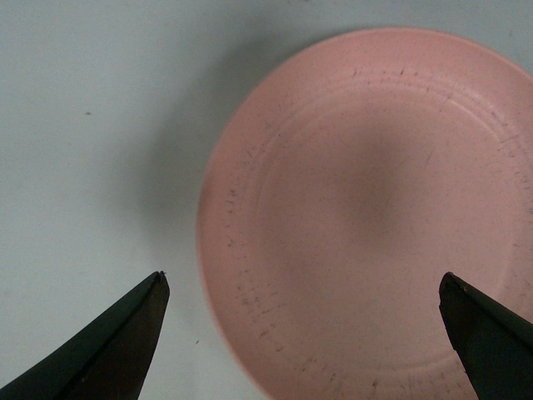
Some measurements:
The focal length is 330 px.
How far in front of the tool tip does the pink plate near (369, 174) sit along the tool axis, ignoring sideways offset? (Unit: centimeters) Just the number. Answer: 10.2
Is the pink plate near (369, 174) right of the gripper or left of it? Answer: right
